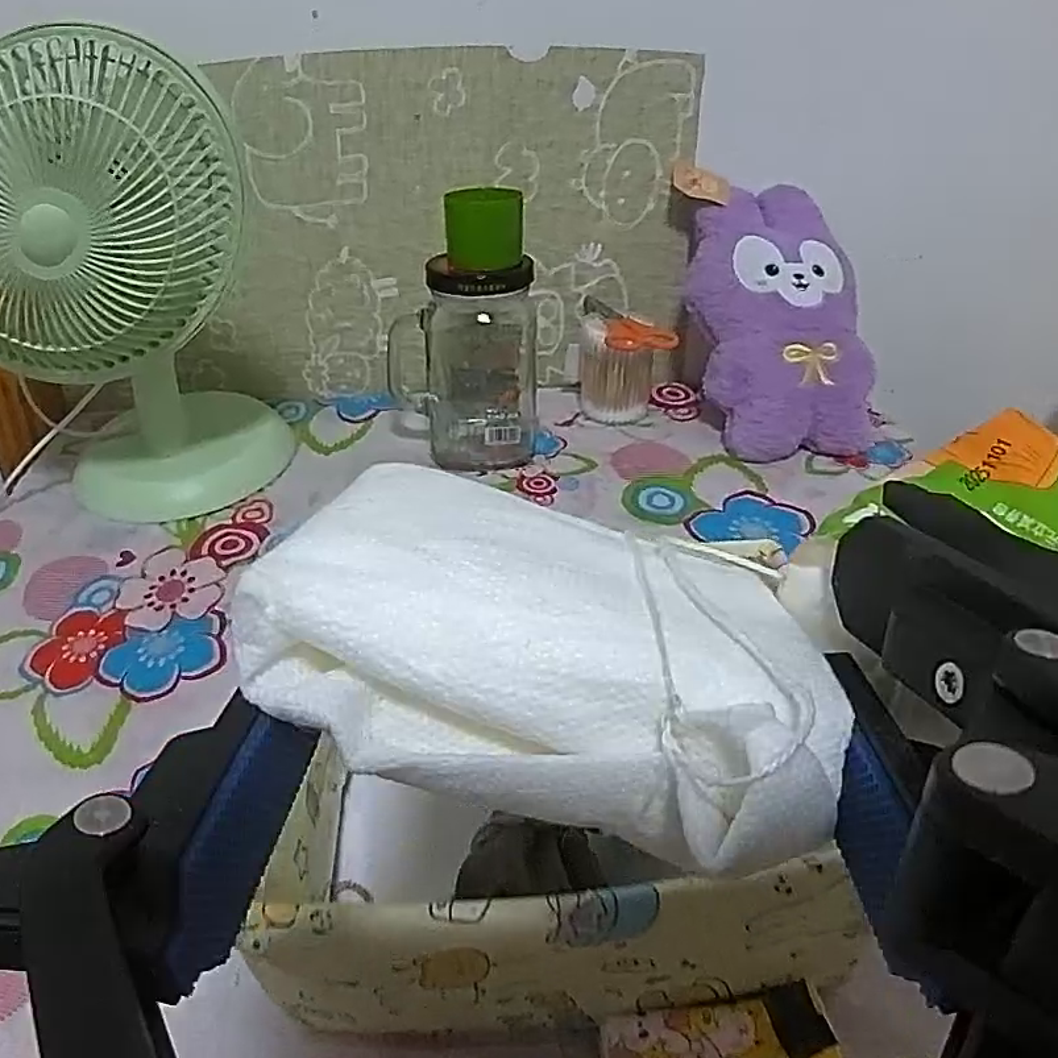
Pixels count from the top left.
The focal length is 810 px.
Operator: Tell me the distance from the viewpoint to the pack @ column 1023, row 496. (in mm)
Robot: 136mm
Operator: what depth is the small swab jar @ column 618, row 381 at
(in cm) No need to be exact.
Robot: 62cm
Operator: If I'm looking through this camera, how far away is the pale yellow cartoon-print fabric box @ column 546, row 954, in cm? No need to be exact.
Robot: 18cm
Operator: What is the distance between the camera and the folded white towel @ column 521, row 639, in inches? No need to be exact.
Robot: 4in
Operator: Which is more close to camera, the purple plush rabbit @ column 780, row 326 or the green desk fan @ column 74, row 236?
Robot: the green desk fan
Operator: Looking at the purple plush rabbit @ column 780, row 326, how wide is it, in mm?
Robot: 137mm
